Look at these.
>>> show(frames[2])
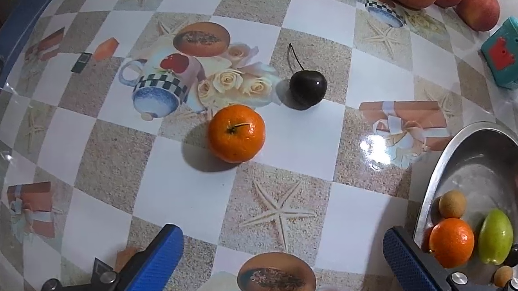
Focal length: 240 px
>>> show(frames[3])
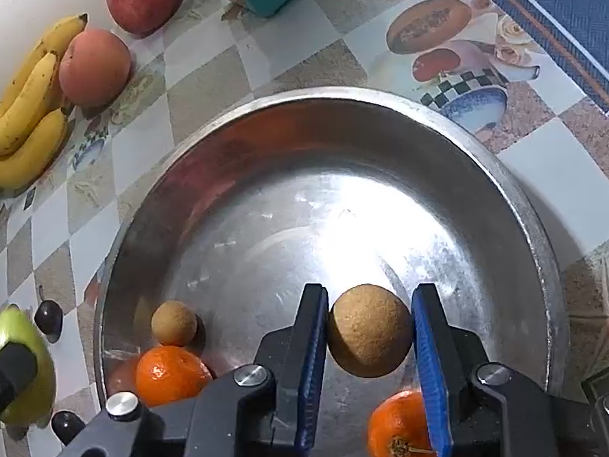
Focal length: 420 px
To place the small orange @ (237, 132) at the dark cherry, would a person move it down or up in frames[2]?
Up
